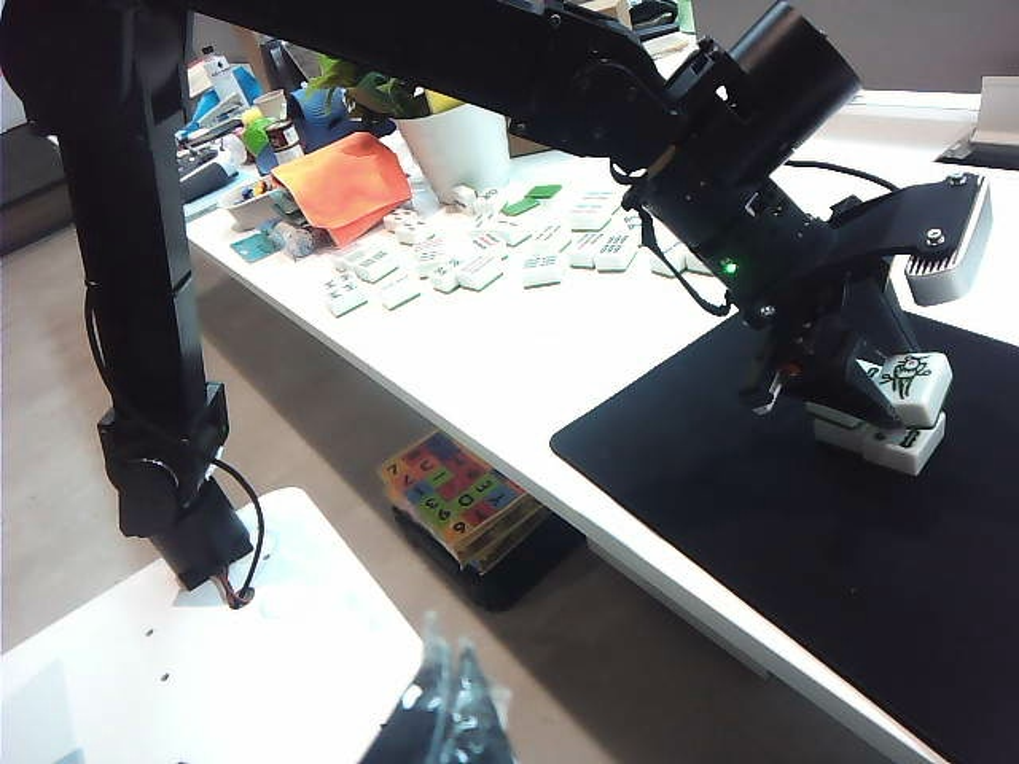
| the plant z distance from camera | 96.0 cm |
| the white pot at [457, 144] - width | 12.8 cm |
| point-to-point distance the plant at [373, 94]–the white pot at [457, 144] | 12.5 cm |
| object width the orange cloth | 15.6 cm |
